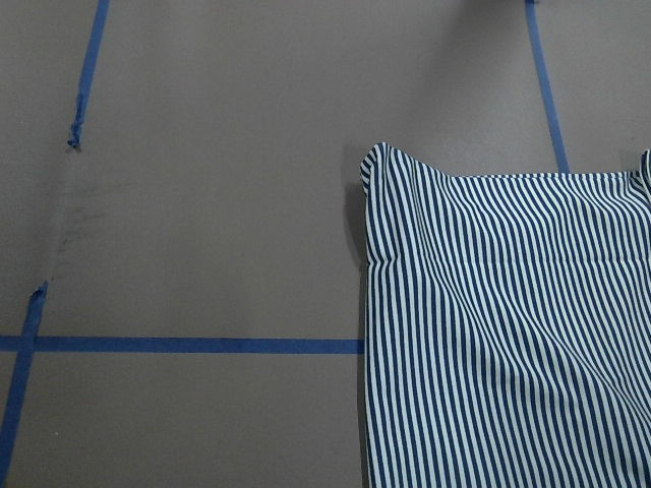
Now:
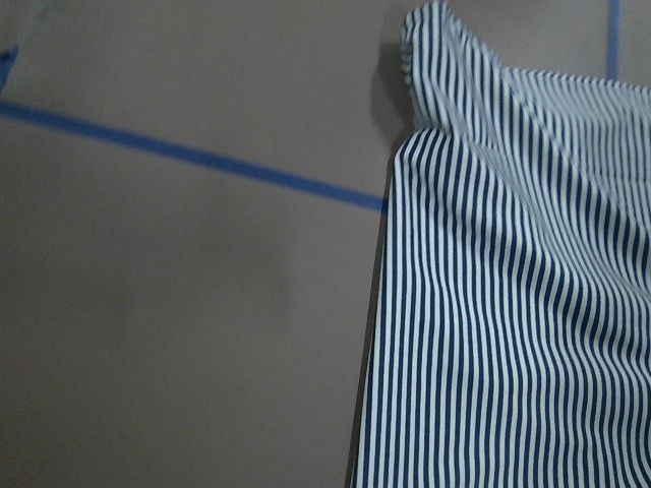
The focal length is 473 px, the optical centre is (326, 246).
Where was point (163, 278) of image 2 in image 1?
[212, 474]
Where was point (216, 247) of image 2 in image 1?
[253, 432]
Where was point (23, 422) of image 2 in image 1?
out of view
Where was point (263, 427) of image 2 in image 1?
out of view
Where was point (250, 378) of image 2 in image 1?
out of view
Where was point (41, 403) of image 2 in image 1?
out of view
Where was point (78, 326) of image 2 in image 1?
out of view
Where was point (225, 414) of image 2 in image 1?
out of view
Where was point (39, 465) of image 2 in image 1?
out of view
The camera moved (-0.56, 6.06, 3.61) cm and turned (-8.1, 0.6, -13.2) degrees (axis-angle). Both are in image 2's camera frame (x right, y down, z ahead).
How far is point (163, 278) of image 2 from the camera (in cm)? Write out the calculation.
In image 1: (212, 474)
Lens distortion: small
Corrected for the turn = (212, 474) rotated by (8.1, -0.6, 13.2) degrees = (173, 367)
Shift in y = 367 − 278 = 89 px
Pixels from centre = 367 − 246 = 121 px
Depth = (focal length × move down − pixels from centre × move ahead) / shift = (473 × 6.06 − 121 × 3.61) / 89 = (2866.38 − 436.81) / 89 = 2429.57 / 89 = 27.3 cm
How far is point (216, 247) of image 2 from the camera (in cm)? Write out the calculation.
In image 1: (253, 432)
Lens distortion: small
Corrected for the turn = (253, 432) rotated by (8.1, -0.6, 13.2) degrees = (220, 338)
Shift in y = 338 − 247 = 91 px
Pixels from centre = 338 − 246 = 92 px
Depth = (focal length × move down − pixels from centre × move ahead) / shift = (473 × 6.06 − 92 × 3.61) / 91 = (2866.38 − 332.12) / 91 = 2534.26 / 91 = 27.8 cm
